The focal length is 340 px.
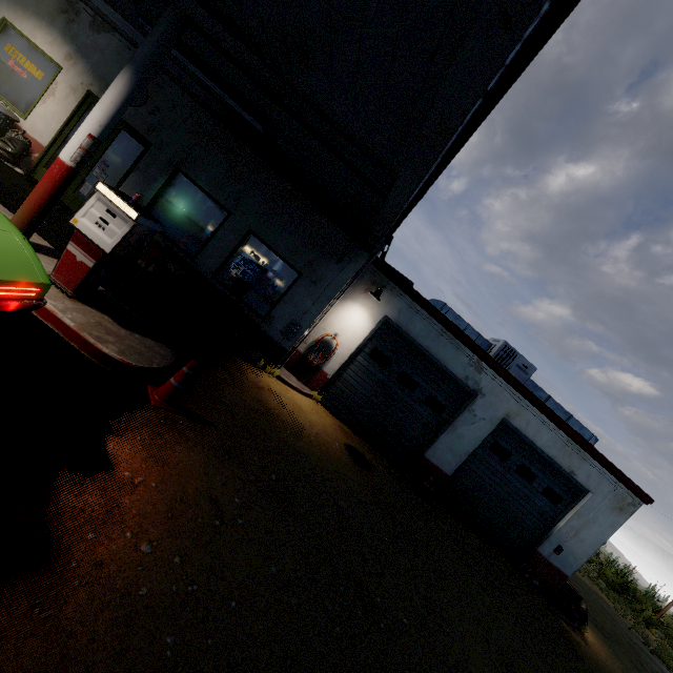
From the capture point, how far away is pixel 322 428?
8258 mm

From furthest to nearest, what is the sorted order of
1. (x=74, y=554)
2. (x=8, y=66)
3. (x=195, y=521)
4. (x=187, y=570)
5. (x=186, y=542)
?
(x=8, y=66)
(x=195, y=521)
(x=186, y=542)
(x=187, y=570)
(x=74, y=554)

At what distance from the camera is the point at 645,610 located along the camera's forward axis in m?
25.3

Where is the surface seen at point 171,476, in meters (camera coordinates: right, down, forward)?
(-1.75, 1.49, 3.57)

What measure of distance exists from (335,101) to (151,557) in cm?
492

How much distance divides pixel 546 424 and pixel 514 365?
1899mm

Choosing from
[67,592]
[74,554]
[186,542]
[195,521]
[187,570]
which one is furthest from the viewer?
[195,521]

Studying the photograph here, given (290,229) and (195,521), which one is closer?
(195,521)

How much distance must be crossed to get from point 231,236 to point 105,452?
6.38 m

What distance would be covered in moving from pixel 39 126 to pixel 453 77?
1068 centimetres

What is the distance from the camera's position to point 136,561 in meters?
2.61

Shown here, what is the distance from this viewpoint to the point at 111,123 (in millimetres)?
4641

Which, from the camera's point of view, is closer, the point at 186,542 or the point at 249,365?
the point at 186,542

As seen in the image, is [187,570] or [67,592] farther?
[187,570]

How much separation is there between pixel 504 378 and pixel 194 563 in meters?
9.09

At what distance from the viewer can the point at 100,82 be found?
811 cm

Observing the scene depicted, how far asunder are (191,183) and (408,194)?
6707 millimetres

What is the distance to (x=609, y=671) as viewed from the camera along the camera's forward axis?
906cm

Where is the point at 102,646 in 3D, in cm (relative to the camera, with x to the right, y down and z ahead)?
(-145, 192, 208)

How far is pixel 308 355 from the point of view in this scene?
966 cm

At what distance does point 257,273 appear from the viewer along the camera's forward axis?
8.59m

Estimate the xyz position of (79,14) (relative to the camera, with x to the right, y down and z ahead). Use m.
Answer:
(-6.09, -7.63, 7.96)

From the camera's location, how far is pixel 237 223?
8.42 m
